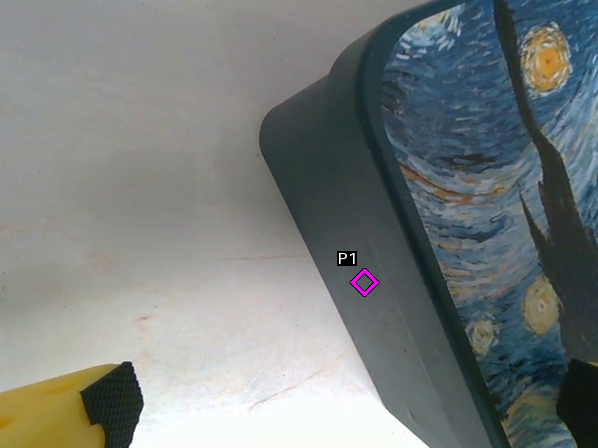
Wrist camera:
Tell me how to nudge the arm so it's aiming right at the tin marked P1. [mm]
right by 4 millimetres, up by 15 millimetres
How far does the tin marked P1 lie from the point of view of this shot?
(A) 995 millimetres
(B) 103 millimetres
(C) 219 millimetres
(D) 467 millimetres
(B)
